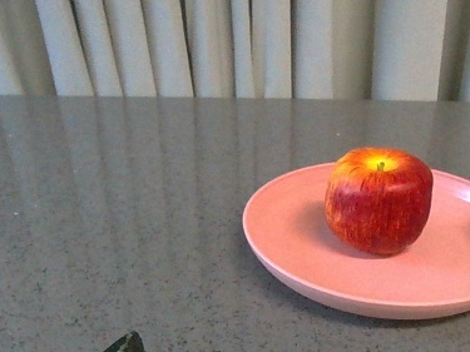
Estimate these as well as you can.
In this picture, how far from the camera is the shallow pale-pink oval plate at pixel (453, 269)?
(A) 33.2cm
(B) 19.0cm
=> A
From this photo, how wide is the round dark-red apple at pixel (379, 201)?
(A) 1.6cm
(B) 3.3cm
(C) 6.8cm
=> C
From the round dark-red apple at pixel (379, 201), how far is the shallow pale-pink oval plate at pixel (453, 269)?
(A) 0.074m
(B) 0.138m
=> A
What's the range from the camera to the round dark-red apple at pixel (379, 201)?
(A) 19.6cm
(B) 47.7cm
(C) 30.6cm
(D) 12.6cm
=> C
